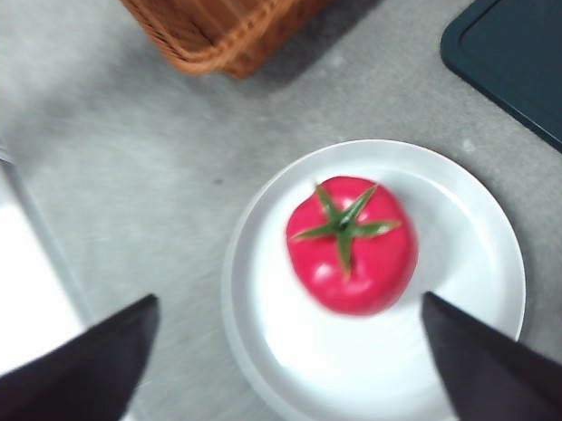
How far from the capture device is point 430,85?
29.8 cm

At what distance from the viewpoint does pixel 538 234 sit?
0.25m

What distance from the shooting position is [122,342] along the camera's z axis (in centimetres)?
10.1

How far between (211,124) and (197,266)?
12.4 cm

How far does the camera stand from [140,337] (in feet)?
0.36

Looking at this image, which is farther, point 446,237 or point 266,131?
point 266,131

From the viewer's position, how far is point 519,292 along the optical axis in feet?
0.75

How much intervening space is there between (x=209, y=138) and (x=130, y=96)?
0.11 meters

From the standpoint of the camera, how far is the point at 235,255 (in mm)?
293

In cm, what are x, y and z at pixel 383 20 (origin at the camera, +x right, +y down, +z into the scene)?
(8.2, -15.3, 32.7)

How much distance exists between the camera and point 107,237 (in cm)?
35.8

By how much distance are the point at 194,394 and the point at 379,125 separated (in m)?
0.24

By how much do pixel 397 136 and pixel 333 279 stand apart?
5.08 inches

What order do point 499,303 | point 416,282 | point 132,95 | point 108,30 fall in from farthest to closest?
1. point 108,30
2. point 132,95
3. point 416,282
4. point 499,303

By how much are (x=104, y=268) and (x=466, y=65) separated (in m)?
0.32

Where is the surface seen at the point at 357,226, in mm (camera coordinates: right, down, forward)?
(42, 9, 223)

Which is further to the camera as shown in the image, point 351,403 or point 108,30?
point 108,30

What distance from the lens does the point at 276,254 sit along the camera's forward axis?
0.30 meters

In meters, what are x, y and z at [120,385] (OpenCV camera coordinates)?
(-0.039, 0.043, 0.102)

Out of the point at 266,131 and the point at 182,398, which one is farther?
the point at 266,131

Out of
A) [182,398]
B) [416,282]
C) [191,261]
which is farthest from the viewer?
[191,261]

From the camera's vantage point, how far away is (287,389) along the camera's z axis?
26.2cm

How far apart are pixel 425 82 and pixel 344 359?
0.20m
